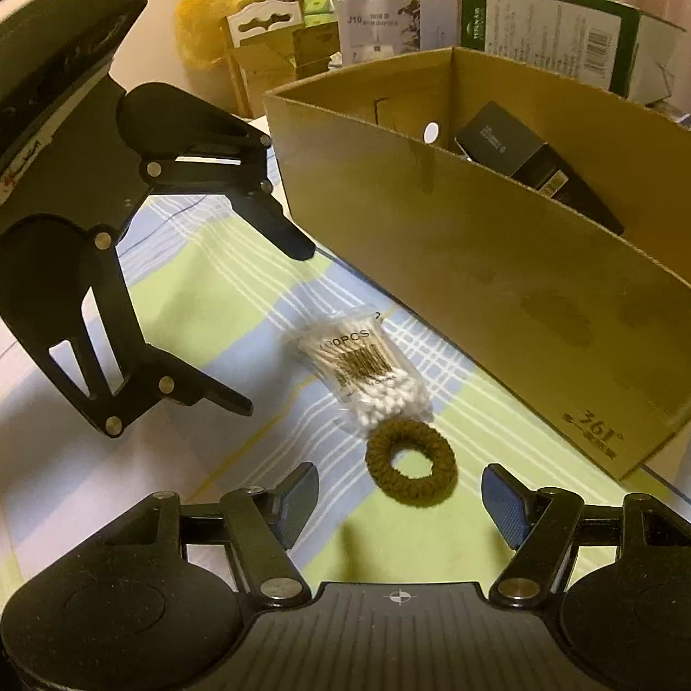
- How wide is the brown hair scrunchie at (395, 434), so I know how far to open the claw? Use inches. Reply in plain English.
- Measured across, the brown hair scrunchie at (395, 434) comes to 2.0 in.
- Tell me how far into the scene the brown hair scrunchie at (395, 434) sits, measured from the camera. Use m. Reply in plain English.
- The distance between the lens and the brown hair scrunchie at (395, 434) is 0.218 m.
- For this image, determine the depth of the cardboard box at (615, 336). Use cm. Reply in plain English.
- The depth of the cardboard box at (615, 336) is 14.6 cm.
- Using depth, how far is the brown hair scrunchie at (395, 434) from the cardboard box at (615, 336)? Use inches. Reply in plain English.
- distance from the brown hair scrunchie at (395, 434) to the cardboard box at (615, 336) is roughly 4.9 in
